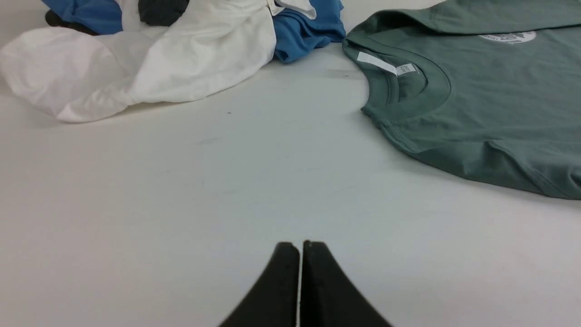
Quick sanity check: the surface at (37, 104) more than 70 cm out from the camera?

No

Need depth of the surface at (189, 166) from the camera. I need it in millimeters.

About 343 mm

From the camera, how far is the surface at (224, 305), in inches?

About 9.8 in

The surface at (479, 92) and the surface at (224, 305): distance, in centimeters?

About 32.8 cm

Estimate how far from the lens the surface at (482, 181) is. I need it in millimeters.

About 327 mm

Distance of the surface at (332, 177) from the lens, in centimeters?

About 33.3 cm

